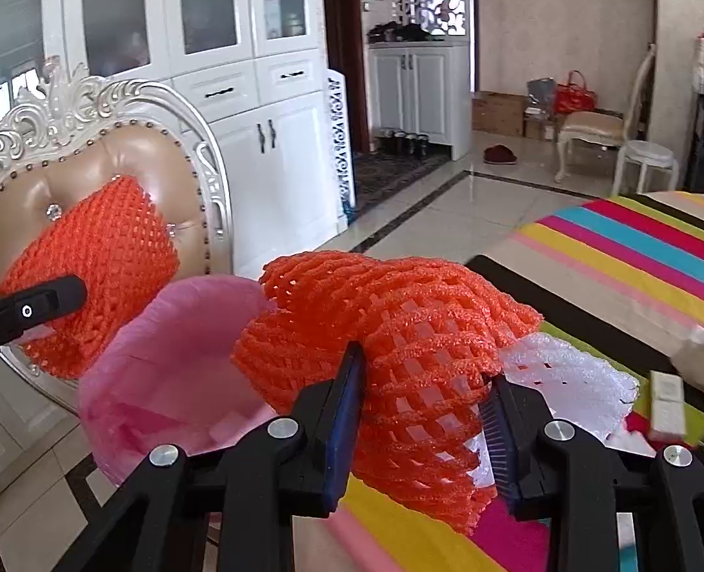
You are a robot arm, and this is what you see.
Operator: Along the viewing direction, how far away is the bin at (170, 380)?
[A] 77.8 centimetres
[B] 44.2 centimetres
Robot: B
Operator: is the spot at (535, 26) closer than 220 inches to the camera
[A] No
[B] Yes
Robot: B
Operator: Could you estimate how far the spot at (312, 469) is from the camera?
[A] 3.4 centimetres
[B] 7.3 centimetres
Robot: B
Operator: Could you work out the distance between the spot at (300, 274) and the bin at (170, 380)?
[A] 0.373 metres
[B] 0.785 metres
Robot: A
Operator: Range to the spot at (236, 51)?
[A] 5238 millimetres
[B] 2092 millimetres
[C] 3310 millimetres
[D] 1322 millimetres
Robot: D
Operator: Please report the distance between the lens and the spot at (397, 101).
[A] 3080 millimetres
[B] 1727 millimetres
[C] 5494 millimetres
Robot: A
